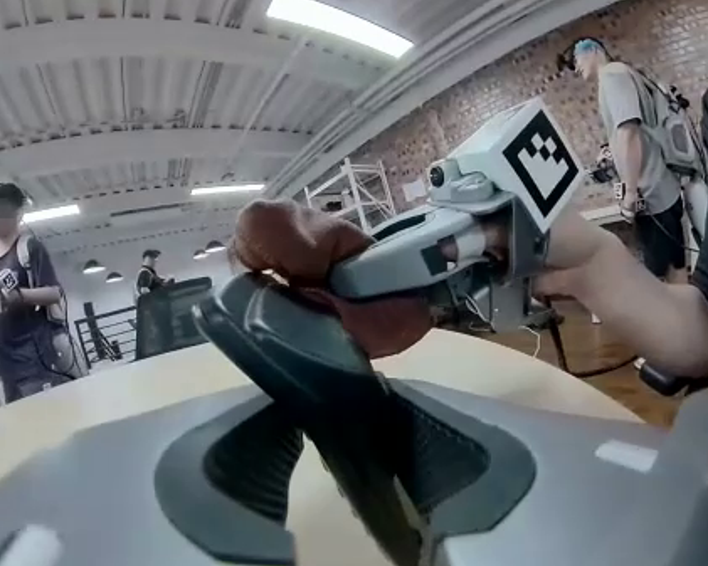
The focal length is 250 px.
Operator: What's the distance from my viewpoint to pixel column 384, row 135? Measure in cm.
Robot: ~299 cm
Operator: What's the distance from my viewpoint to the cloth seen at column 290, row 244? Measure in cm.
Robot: ~14 cm
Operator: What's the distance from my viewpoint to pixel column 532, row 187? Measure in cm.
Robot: ~14 cm
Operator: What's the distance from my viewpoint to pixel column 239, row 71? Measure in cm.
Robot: ~196 cm
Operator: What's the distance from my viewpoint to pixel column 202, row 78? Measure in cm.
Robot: ~184 cm
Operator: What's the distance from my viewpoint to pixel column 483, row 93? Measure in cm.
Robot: ~203 cm
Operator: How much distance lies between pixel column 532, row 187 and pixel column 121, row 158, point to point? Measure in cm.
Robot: ~373 cm
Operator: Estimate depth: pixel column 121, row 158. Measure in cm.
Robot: ~210 cm
